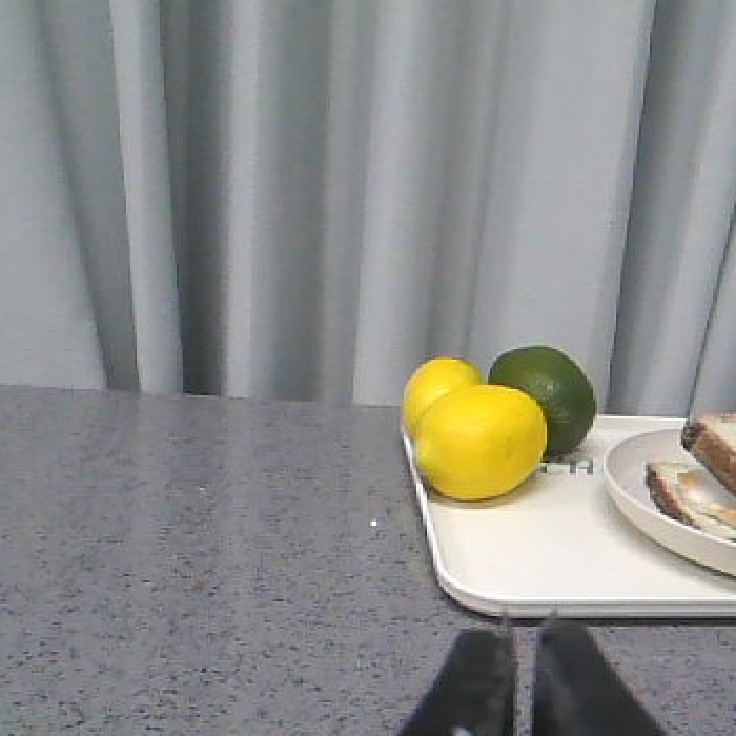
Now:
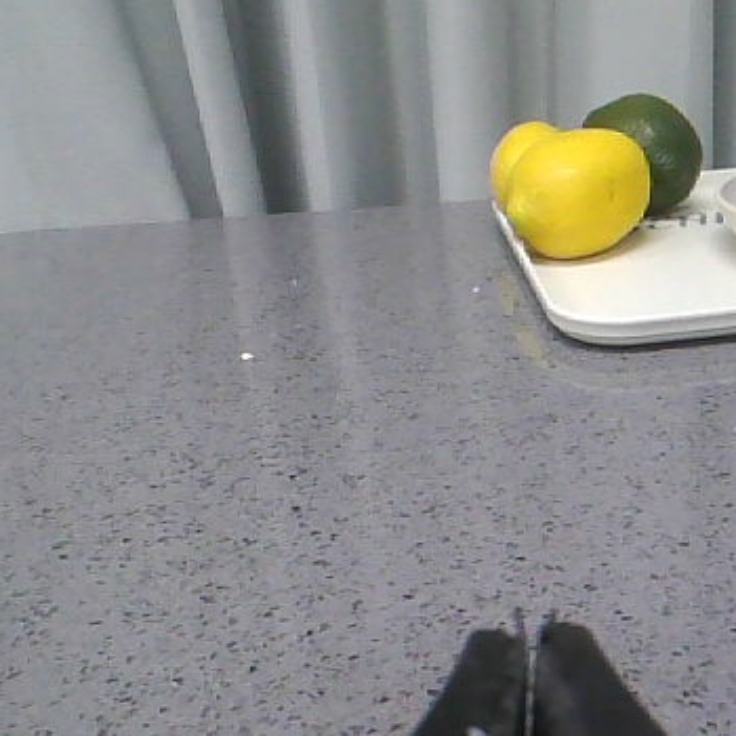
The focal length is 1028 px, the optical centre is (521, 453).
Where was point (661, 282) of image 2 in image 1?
[544, 543]
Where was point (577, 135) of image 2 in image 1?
[483, 391]
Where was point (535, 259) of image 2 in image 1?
[433, 499]
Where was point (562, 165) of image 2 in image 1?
[467, 422]
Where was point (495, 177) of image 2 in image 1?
[407, 409]
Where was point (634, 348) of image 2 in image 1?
[510, 620]
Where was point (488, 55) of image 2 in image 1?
[416, 282]
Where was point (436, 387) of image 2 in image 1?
[324, 646]
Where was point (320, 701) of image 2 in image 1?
out of view
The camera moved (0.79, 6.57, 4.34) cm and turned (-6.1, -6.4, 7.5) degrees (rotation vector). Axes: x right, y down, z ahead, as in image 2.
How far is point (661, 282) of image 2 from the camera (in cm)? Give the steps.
Match in image 1: (544, 543)
Lens distortion: small
Corrected for the turn = (544, 543) rotated by (6.1, 6.4, -7.5) degrees = (664, 422)
Disparity in y = 422 - 282 = 140 px
Pixels from centre = 422 - 453 = -31 px
Depth = (focal length · move down - pixels from centre · move ahead) / disparity = (1028 · 6.57 - (-31) · 4.34) / 140 = (6753.96 - (-134.54)) / 140 = 6888.5 / 140 = 49.2 cm
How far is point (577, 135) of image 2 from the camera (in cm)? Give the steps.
Match in image 1: (483, 391)
Lens distortion: small
Corrected for the turn = (483, 391) rotated by (6.1, 6.4, -7.5) degrees = (583, 278)
Disparity in y = 278 - 135 = 143 px
Pixels from centre = 278 - 453 = -175 px
Depth = (focal length · move down - pixels from centre · move ahead) / disparity = (1028 · 6.57 - (-175) · 4.34) / 143 = (6753.96 - (-759.5)) / 143 = 7513.46 / 143 = 52.5 cm
